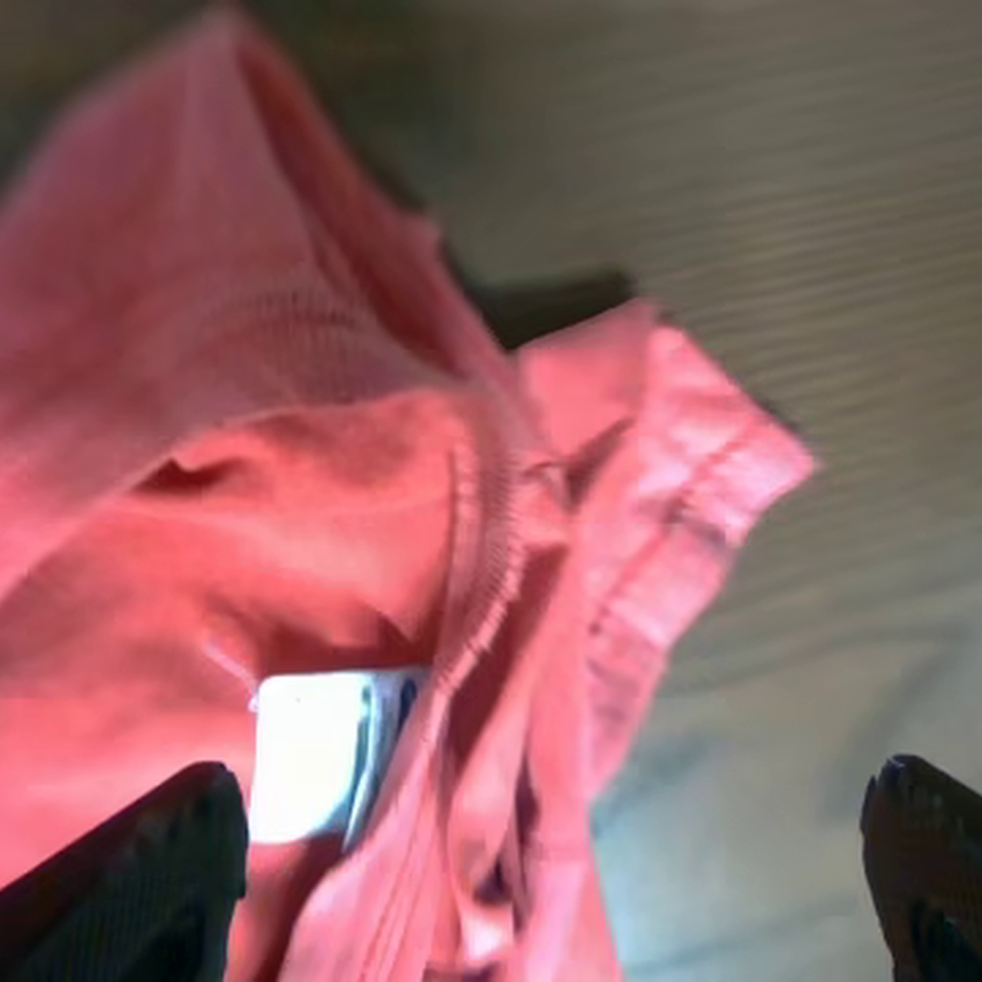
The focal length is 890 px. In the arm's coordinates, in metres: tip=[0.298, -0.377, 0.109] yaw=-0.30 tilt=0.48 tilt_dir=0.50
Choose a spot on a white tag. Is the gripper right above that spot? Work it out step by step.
White tag: pixel (328, 718)
Going straight down, the gripper lands at: (386, 586)
Error right in the picture ≈ -0.013 m
Error up in the picture ≈ -0.029 m
Picture right, in the arm's axes = (cos(yaw), sin(yaw)) = (cos(-0.30), sin(-0.30)) = (0.955, -0.296)
Picture up, in the arm's axes = (-sin(yaw), cos(yaw)) = (0.296, 0.955)
Move = error right × picture right + error up × picture up = -0.013 × (0.955, -0.296) + (-0.029) × (0.296, 0.955) = (-0.021, -0.024) m
Target = tip + move = (0.298, -0.377) + (-0.021, -0.024) = (0.277, -0.401) m
Length of the move = √((-0.021)² + (-0.024)²) = 0.032 m
Lined up (within 0.02 m)? 0.032 ≥ 0.02, so no
